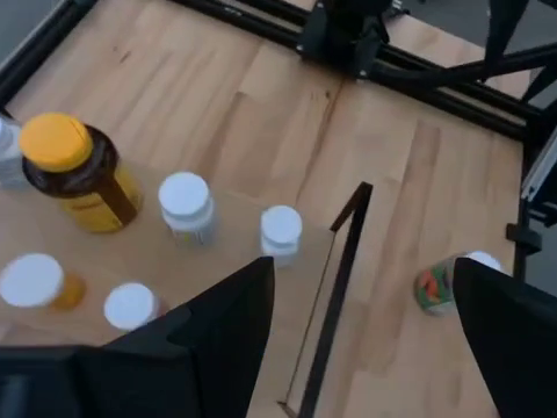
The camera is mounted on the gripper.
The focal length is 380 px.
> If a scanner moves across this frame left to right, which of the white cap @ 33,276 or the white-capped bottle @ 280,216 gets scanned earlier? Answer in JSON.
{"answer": "the white cap"}
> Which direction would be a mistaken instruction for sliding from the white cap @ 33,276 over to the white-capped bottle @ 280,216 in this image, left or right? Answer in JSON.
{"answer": "left"}
